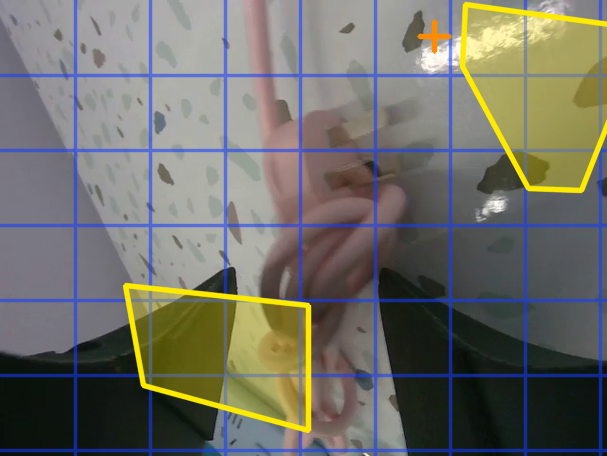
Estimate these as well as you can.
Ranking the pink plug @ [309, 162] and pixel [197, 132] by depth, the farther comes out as pixel [197, 132].
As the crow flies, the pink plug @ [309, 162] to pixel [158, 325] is 6.1cm.
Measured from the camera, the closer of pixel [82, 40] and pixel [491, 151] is pixel [491, 151].
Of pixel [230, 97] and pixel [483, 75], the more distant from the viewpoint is pixel [230, 97].
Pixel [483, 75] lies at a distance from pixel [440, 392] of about 7.9cm.
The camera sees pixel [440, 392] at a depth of 8.2cm.
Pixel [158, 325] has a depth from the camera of 8.9cm.
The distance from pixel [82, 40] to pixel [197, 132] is 13.3cm.
